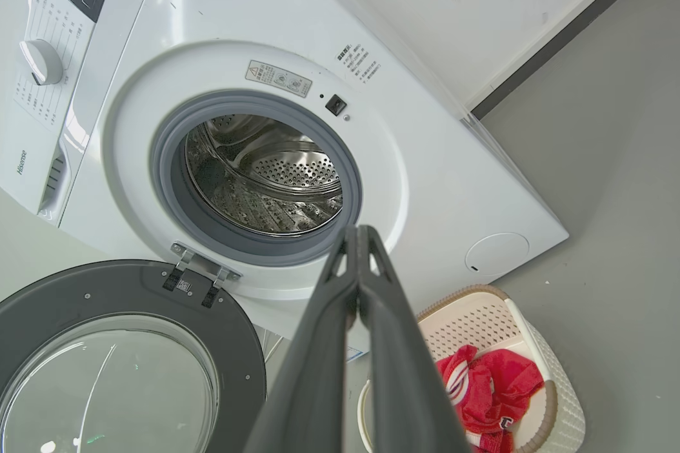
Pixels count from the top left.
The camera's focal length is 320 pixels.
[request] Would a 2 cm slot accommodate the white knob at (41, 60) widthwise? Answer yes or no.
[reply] No.
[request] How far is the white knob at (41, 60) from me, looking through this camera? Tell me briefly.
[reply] The range from the camera to the white knob at (41, 60) is 38.4 cm.
